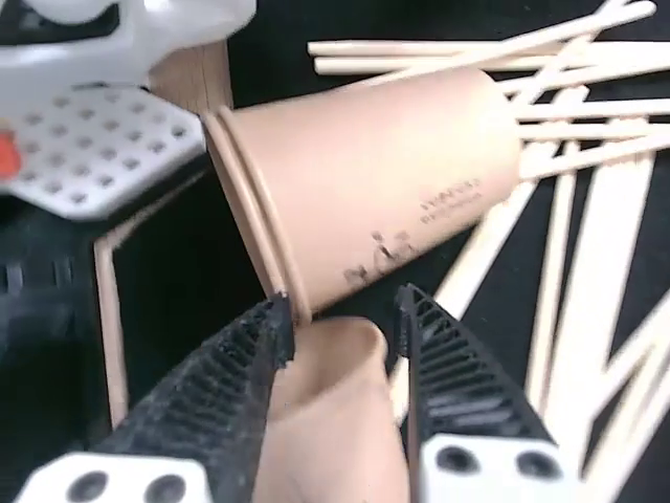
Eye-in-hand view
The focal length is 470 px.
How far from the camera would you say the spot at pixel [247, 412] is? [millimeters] 97 millimeters
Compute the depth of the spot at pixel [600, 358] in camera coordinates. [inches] 8.4 inches
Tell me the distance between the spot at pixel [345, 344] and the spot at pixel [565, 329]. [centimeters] 11.1 centimeters
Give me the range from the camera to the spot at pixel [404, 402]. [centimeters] 19.7 centimeters
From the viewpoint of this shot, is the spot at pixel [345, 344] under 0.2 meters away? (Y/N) Y
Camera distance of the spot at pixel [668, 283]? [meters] 0.221 meters
